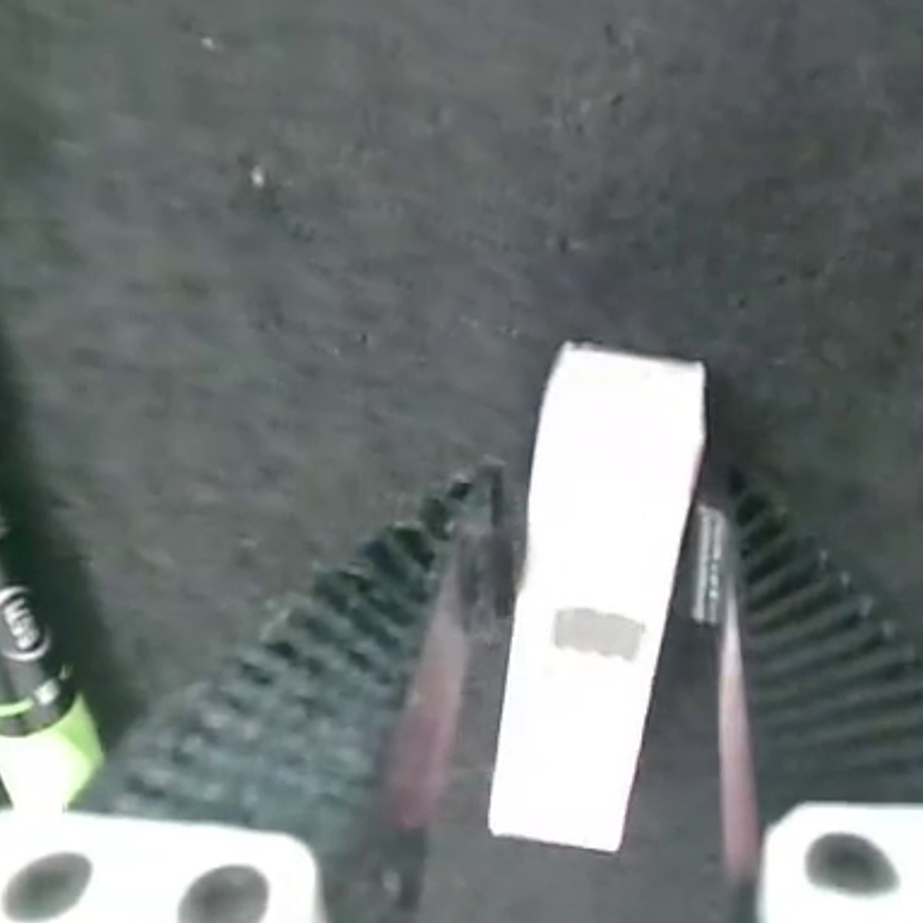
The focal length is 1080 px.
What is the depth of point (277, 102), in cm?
11.2
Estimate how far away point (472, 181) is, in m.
0.114
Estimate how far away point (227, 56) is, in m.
0.110
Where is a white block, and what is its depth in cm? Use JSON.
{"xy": [599, 597], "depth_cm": 12.3}
